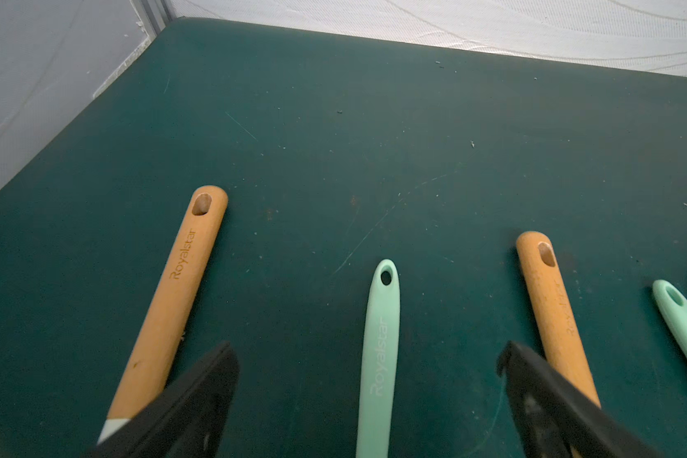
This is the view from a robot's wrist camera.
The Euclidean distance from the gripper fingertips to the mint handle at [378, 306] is 64 mm.
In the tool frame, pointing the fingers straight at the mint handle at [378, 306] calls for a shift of 4 mm to the right and 33 mm down.
